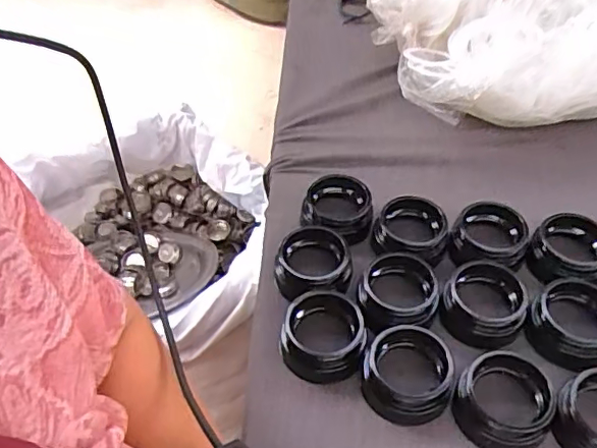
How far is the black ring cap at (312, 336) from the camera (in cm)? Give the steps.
Edge pixels: (323, 290), (323, 384)
Physical size ≈ 7.3 cm
Size in pixels = 384 − 290 = 94 px
Focal length ≈ 570 px
Distance from the camera = focal length × physical size ÷ size in pixels = 570 × 7.3 ÷ 94 = 44.3 cm
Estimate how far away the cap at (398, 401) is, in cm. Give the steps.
Edge pixels: (407, 324), (407, 425)
Physical size ≈ 7.5 cm
Size in pixels = 425 − 324 = 101 px
Distance from the camera = focal length × physical size ÷ size in pixels = 570 × 7.5 ÷ 101 = 42.3 cm
